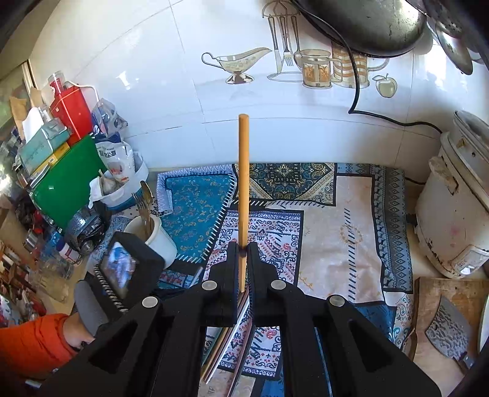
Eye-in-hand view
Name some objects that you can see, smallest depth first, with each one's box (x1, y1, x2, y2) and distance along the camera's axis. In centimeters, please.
metal fork: [132, 193, 152, 240], 33.6 cm
patchwork tablecloth: [158, 163, 413, 383], 34.5 cm

